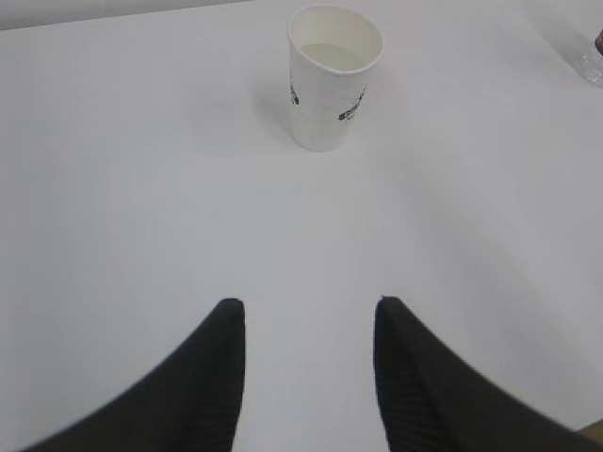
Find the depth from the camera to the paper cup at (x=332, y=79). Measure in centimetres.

38.9

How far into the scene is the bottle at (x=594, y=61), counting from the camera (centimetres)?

57.7

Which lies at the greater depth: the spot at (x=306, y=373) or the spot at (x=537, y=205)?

spot at (x=537, y=205)

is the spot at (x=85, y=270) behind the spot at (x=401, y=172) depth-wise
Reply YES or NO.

NO

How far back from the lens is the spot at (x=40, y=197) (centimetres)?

41.9

